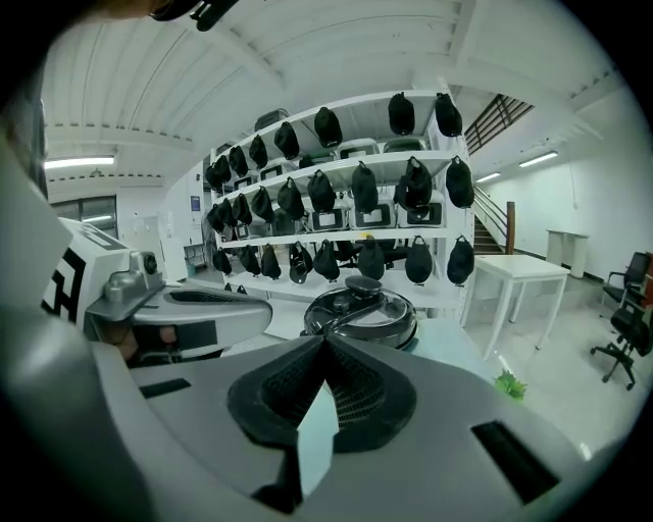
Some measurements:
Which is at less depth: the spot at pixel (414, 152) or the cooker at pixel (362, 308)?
the cooker at pixel (362, 308)

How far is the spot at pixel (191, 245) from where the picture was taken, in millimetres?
roughly 3374 millimetres

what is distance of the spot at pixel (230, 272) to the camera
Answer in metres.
roughly 1.400 metres

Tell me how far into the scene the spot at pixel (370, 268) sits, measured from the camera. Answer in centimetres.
roughly 80.9 centimetres

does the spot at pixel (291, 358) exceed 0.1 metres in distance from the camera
no

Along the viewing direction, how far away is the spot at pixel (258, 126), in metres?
roughly 0.978 metres

